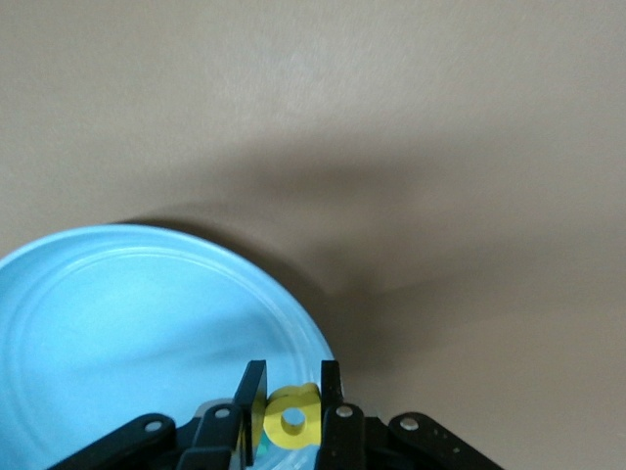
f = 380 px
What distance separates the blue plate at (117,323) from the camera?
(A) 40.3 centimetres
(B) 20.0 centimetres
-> B
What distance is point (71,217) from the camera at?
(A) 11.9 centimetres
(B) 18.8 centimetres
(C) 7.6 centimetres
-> B
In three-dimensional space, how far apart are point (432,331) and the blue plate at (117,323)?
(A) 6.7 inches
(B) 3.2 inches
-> A
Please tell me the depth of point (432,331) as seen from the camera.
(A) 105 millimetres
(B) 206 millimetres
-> B
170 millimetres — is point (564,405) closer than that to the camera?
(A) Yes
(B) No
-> B
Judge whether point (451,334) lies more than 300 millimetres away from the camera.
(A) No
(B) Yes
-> A
